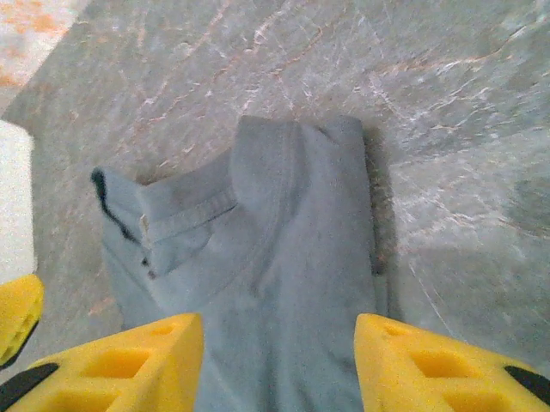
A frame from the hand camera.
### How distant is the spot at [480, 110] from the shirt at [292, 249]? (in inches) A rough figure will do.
4

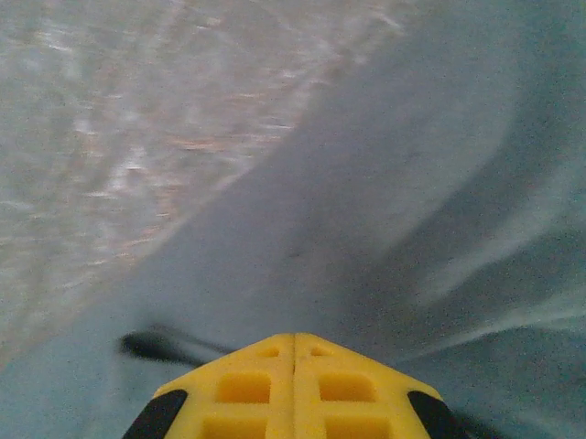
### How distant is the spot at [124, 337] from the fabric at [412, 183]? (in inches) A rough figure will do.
5

